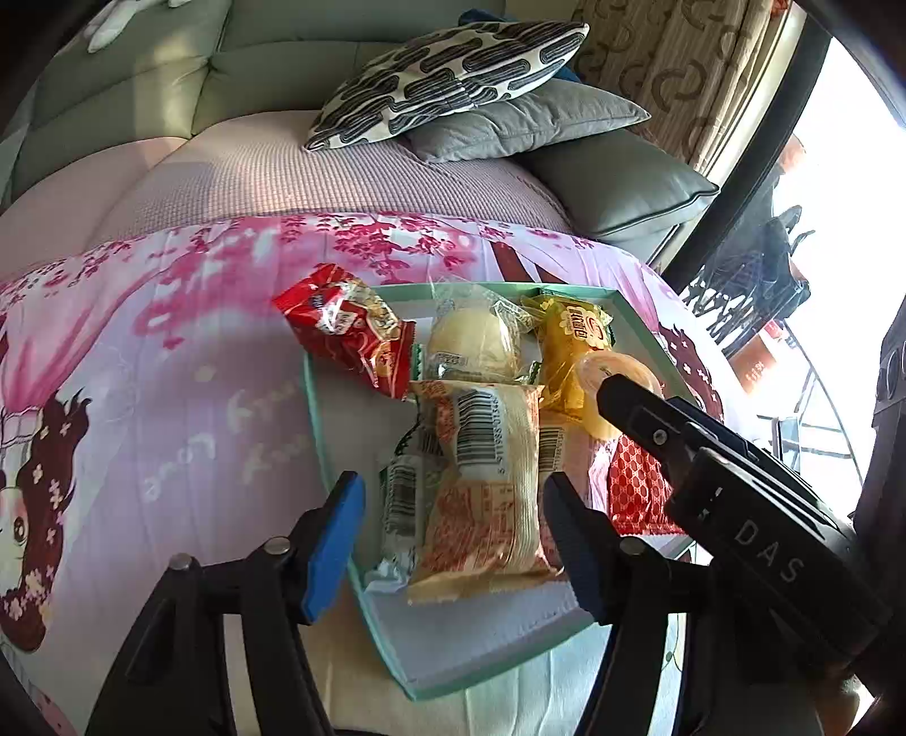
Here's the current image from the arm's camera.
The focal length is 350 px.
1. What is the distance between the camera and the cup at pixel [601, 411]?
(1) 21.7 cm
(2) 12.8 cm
2
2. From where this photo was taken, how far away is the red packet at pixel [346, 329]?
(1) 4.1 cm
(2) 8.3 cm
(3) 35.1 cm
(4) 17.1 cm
4
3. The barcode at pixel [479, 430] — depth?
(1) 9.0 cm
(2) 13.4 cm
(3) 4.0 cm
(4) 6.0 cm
2
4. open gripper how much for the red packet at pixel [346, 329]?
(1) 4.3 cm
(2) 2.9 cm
1
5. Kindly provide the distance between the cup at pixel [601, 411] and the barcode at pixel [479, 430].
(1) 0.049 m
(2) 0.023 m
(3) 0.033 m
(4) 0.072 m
1
